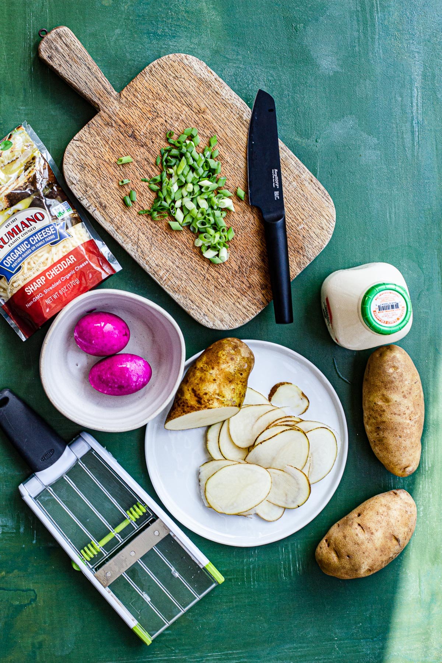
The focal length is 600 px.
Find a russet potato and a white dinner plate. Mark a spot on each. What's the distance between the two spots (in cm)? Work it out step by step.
Russet potato: at (393, 409), depth ≈ 63.3 cm
White dinner plate: at (193, 452), depth ≈ 63.8 cm
Gap in the image plane ≈ 21.5 cm
Depth gap = 63.8 − 63.3 = 0.5 cm
Distance = √(gap in the image plane² + depth gap²) = √(21.5² + 0.5²) = 21.5 cm
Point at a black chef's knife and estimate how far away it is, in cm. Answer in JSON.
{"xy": [269, 199], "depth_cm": 61.5}
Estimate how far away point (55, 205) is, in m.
0.60
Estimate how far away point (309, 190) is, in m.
0.63
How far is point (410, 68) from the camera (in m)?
0.66
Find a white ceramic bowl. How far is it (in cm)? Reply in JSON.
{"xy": [78, 362], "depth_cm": 60.5}
